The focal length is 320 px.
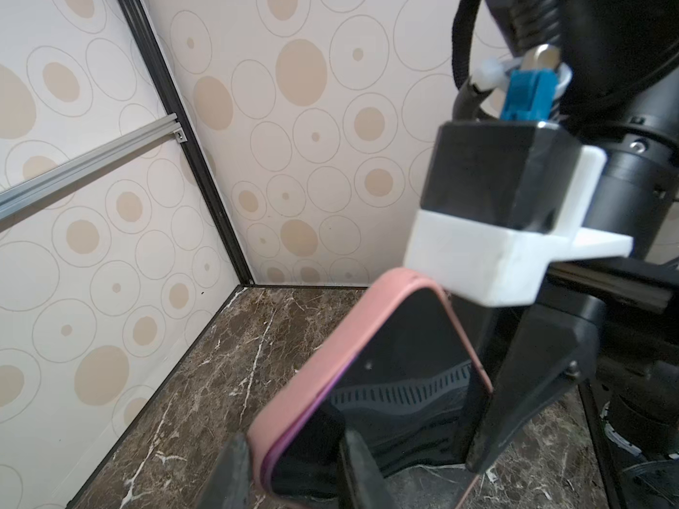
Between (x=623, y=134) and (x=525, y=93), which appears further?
(x=623, y=134)

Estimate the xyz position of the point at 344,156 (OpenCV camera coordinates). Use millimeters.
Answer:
(3, -188, 686)

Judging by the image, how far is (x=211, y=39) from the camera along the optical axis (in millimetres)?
633

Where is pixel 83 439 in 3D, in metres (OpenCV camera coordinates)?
(-0.469, 0.318, 0.522)

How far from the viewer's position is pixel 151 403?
1.988 feet

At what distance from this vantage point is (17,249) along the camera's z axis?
442 mm

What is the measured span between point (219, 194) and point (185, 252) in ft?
0.56

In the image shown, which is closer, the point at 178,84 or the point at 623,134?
the point at 623,134

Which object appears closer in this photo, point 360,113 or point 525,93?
point 525,93

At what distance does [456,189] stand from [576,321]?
0.263 feet

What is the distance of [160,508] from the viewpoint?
0.44 metres

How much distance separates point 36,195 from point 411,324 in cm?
62.3

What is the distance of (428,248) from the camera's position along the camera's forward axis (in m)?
0.10

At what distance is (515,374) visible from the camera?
148 mm

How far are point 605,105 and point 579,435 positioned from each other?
428 millimetres

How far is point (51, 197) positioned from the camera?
0.49 meters

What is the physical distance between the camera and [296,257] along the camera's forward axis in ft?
2.84

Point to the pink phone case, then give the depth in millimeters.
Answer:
[311, 376], 86 millimeters
